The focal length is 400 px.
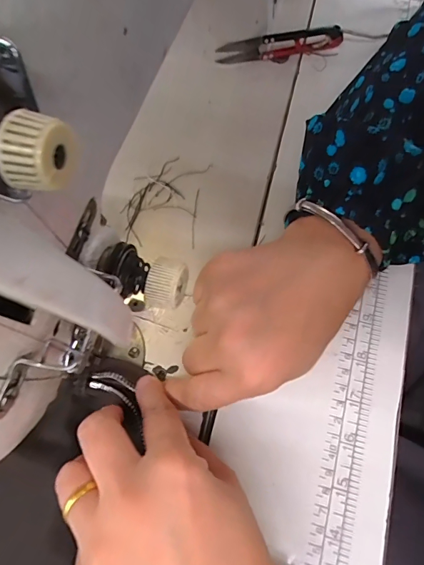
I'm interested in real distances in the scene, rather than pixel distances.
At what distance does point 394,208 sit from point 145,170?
0.617ft

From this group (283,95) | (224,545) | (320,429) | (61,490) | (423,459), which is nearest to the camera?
(224,545)

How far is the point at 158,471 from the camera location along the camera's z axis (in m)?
0.18

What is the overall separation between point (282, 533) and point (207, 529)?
0.09m

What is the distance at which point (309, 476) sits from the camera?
0.822ft

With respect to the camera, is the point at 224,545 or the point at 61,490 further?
the point at 61,490

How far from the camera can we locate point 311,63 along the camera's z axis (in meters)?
0.33

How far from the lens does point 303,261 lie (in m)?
0.22

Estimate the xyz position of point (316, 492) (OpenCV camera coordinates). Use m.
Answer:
(0.062, 0.125, 0.248)

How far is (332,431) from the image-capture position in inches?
10.06

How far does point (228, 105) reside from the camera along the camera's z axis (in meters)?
0.33

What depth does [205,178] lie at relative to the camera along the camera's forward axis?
0.31 m

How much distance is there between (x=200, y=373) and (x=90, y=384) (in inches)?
3.48

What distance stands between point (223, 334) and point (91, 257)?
8.4 cm

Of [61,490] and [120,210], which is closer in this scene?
[61,490]

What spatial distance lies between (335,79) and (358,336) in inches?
8.21

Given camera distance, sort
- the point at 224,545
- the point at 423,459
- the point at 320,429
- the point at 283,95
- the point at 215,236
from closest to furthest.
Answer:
the point at 224,545, the point at 320,429, the point at 215,236, the point at 283,95, the point at 423,459

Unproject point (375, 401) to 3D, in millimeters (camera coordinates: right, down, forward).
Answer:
(103, 75, 257)

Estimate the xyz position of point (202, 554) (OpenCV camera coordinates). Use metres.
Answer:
(-0.004, 0.113, 0.177)

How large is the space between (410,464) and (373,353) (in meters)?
0.18

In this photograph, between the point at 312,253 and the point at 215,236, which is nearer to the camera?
the point at 312,253

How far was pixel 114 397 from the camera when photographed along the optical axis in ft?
0.87

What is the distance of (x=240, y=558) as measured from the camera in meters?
0.18
